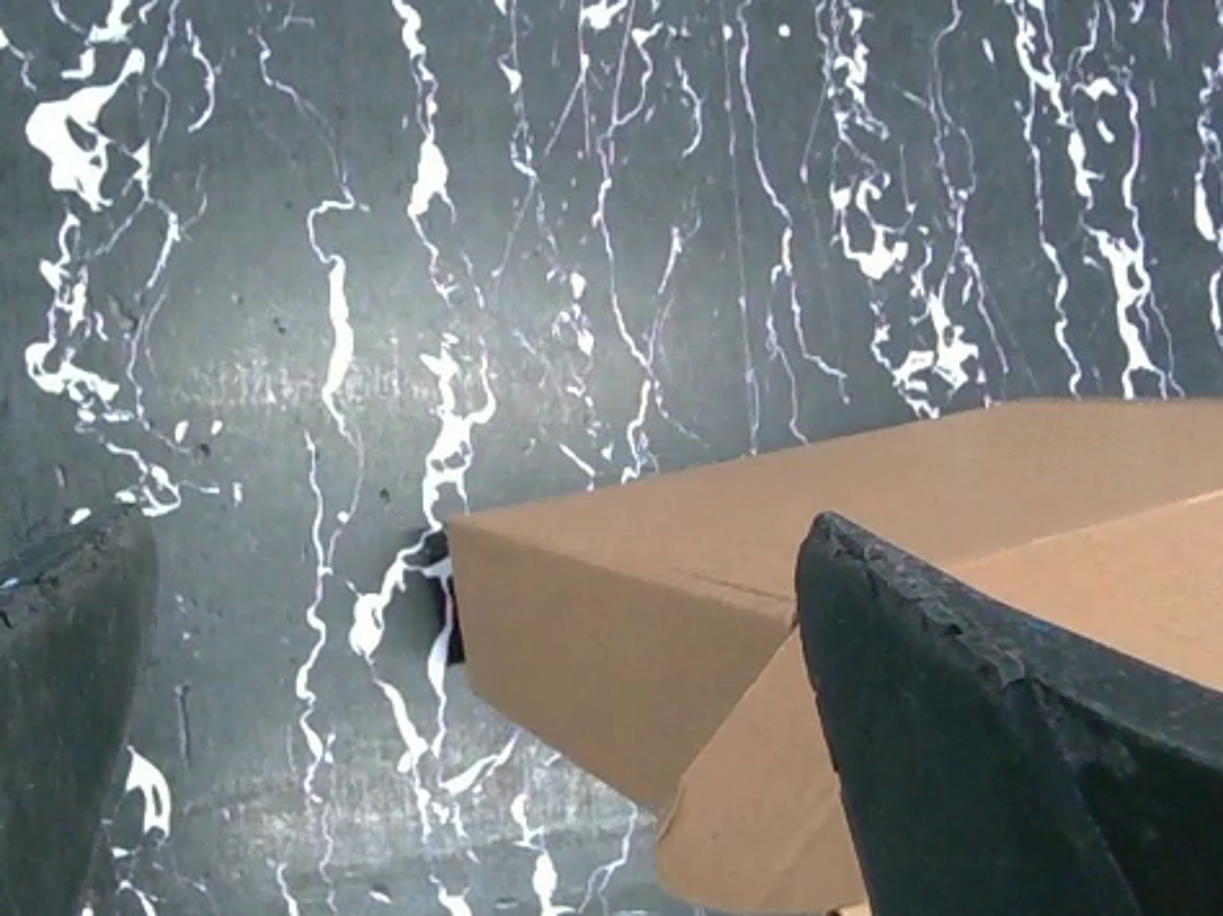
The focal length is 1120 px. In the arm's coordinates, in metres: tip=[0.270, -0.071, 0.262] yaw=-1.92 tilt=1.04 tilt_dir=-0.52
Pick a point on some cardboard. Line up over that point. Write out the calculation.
Cardboard: pixel (1183, 525)
Spot straight below the gripper: (273, 528)
Offset right in the image ≈ 0.166 m
Offset up in the image ≈ 0.000 m
Image right, in the arm's axes = (cos(yaw), sin(yaw)) = (cos(-1.92), sin(-1.92)) = (-0.342, -0.940)
Image up, in the arm's axes = (-sin(yaw), cos(yaw)) = (0.940, -0.342)
Move = offset right × image right + offset up × image up = 0.166 × (-0.342, -0.940) + 0.000 × (0.940, -0.342) = (-0.057, -0.156) m
Goal = tip + move = (0.270, -0.071) + (-0.057, -0.156) = (0.213, -0.227) m
Distance to move = √((-0.057)² + (-0.156)²) = 0.166 m
Lined up before the move (within 0.02 m)? 0.166 ≥ 0.02, so no
